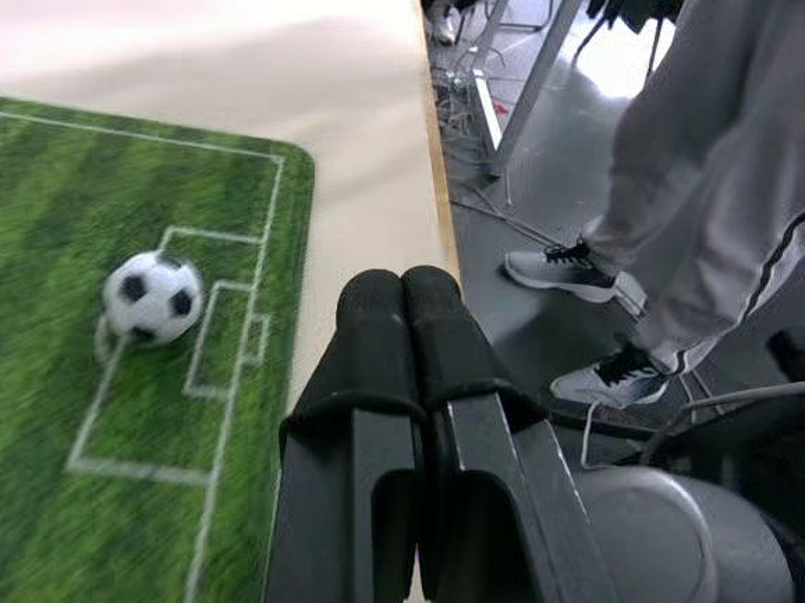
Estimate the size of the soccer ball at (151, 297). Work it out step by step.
Physical span ≈ 2.5 cm
Opposite edges: (106, 280), (198, 316)
Apparent span = sqrt((198 - 106)^2 + (316 - 280)^2) = 99 px
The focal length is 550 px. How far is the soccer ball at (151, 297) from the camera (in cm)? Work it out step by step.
Depth = focal length * physical span / apparent span = 550 * 2.5 / 99 = 13.9 cm
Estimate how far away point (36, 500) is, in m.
0.112
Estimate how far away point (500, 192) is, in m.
1.353
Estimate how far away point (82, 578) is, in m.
0.103
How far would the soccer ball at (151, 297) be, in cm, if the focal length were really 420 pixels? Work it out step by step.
Depth = focal length * physical span / apparent span = 420 * 2.5 / 99 = 10.6 cm
